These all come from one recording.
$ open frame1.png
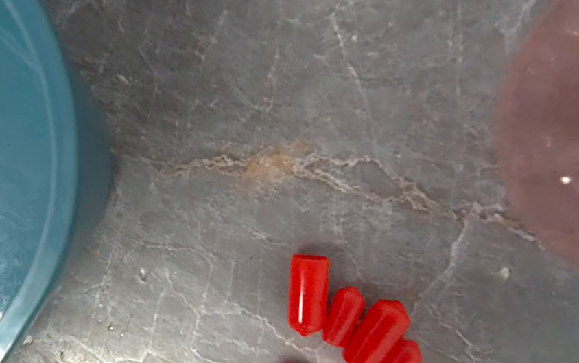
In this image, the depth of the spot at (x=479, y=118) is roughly 6.3 in.
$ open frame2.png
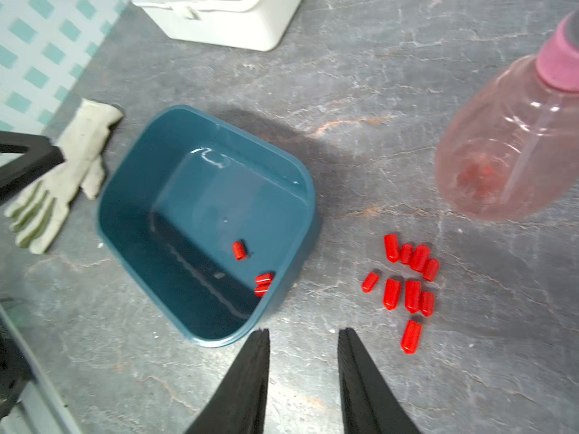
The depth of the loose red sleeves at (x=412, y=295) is 7.9 in.
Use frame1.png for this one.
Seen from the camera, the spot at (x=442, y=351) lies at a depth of 6.3 in.
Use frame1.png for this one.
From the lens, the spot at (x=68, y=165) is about 3.2 in away.
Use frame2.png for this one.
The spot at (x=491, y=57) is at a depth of 9.5 in.
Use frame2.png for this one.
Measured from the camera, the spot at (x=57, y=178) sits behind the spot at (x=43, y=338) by 3.5 in.
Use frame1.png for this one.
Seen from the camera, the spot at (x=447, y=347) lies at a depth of 6.3 in.
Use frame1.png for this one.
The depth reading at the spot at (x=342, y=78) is 6.2 in.
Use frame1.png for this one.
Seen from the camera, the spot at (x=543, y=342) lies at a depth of 6.4 in.
